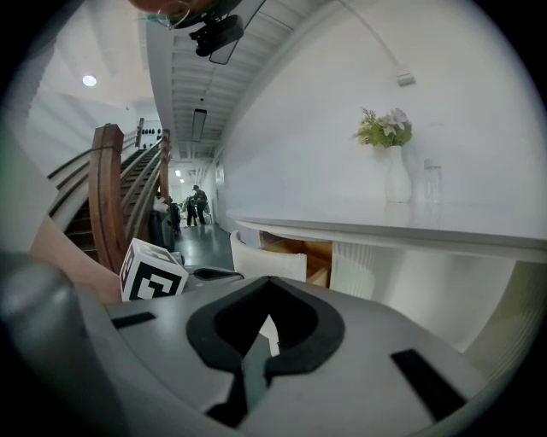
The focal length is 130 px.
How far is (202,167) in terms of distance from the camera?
4021 millimetres

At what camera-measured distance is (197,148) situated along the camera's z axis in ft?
10.97

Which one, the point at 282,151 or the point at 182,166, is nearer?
the point at 282,151

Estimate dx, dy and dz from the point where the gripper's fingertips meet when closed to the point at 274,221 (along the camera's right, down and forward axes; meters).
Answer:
(0.011, -0.044, 0.068)

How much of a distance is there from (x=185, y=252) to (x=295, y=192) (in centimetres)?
211.2

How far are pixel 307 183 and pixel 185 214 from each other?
4315 mm

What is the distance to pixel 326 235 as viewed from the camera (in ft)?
0.50

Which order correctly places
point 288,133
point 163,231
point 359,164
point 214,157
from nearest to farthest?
point 359,164 → point 288,133 → point 163,231 → point 214,157

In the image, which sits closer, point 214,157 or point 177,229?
point 177,229

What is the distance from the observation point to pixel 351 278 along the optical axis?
0.764 ft

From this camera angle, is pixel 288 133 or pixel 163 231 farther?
pixel 163 231

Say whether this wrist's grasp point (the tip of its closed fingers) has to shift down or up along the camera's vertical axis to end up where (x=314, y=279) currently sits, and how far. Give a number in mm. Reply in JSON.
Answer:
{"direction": "down", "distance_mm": 76}

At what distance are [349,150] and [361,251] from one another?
0.61 meters

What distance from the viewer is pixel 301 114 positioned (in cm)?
81.9

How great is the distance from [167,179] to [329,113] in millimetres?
2977

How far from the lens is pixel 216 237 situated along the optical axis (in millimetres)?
2703

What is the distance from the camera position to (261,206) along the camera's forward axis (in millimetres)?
1460

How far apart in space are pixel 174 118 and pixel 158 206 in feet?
6.22

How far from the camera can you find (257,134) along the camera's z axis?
1385 mm

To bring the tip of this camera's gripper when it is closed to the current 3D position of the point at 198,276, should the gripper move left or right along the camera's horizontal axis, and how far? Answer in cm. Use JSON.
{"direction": "left", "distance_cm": 11.7}

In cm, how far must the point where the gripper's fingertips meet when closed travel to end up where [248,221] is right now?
12.2

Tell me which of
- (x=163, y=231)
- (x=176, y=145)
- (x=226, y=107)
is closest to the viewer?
(x=163, y=231)

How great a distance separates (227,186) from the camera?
2.58m

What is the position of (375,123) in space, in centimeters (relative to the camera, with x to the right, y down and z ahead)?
(36.5, -32.2, 32.2)

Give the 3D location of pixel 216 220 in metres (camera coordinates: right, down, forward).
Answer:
(-1.785, 0.183, 4.025)

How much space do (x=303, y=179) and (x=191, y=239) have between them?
109.49 inches

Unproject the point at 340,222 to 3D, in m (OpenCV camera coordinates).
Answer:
(0.071, 0.008, 0.123)
